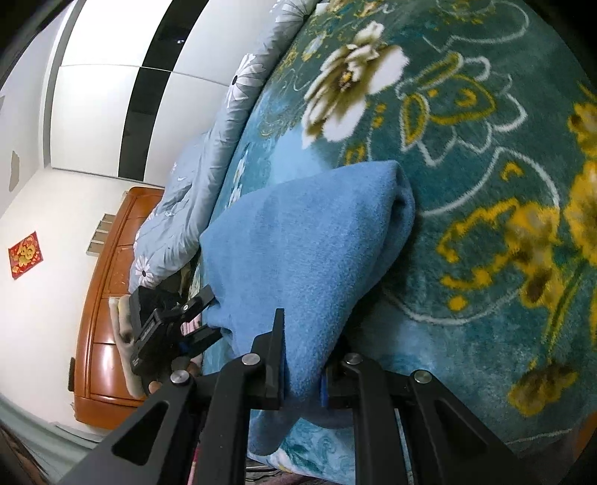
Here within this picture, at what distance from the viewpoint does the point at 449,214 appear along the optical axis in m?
0.08

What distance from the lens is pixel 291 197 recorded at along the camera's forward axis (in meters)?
0.13

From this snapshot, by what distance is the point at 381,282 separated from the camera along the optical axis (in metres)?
0.12

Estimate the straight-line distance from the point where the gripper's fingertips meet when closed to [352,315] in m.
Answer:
0.03

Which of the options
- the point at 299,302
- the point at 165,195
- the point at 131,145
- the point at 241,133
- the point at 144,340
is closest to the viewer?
the point at 299,302

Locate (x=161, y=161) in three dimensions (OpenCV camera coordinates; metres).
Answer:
(-1.224, -0.848, 1.654)

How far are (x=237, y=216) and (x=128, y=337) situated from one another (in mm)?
534

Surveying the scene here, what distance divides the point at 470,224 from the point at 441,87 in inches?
3.17

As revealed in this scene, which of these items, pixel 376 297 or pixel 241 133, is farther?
pixel 241 133

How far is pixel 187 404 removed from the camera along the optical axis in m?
0.06

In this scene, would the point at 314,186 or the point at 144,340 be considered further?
the point at 144,340

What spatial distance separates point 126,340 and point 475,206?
0.68 metres

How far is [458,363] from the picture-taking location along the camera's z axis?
70 millimetres

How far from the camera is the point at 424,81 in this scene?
0.09 metres

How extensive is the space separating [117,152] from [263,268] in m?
2.27

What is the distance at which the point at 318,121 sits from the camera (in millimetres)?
196

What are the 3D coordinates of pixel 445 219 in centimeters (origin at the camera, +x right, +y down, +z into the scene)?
(6.6, -1.6, 8.6)

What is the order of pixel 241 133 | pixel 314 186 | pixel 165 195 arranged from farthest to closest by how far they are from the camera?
pixel 165 195 → pixel 241 133 → pixel 314 186

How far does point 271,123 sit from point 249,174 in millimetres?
109

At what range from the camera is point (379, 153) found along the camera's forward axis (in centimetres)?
12.4

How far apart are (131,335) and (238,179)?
484 millimetres

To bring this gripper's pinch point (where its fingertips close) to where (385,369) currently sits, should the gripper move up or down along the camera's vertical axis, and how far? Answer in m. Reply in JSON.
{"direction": "down", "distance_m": 0.022}

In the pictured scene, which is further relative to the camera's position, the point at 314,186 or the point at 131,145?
the point at 131,145

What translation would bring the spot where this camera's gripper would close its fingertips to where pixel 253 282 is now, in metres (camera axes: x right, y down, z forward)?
(-0.029, -0.020, 0.008)

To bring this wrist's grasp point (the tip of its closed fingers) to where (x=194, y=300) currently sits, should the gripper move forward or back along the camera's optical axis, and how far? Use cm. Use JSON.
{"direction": "forward", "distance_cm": 8.9}

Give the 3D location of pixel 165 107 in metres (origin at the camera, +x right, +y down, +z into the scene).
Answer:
(-1.062, -1.191, 1.311)

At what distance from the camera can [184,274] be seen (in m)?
0.98
